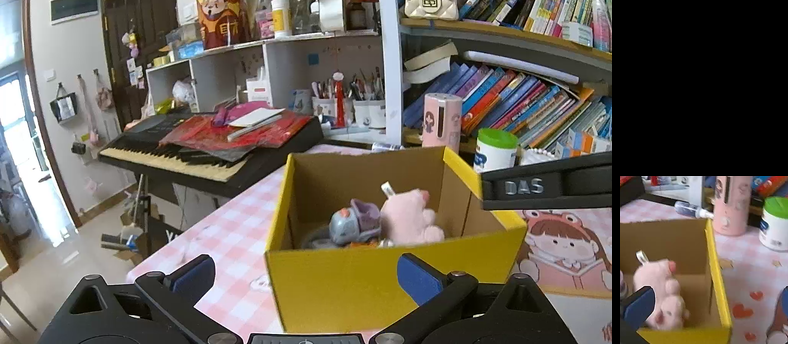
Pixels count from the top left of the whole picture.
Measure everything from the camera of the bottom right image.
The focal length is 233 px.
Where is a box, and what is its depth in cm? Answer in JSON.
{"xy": [691, 338], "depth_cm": 19.4}
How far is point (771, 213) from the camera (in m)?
0.483
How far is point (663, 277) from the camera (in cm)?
30.8
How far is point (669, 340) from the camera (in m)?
0.192
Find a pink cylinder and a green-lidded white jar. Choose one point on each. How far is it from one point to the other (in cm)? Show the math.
Pink cylinder: pixel (732, 199), depth ≈ 50.7 cm
Green-lidded white jar: pixel (781, 223), depth ≈ 47.5 cm
Offset across the image ≈ 11.5 cm
Depth offset = 50.7 − 47.5 = 3.2 cm
Distance = √(offset across the image² + depth offset²) = √(11.5² + 3.2²) = 11.9 cm
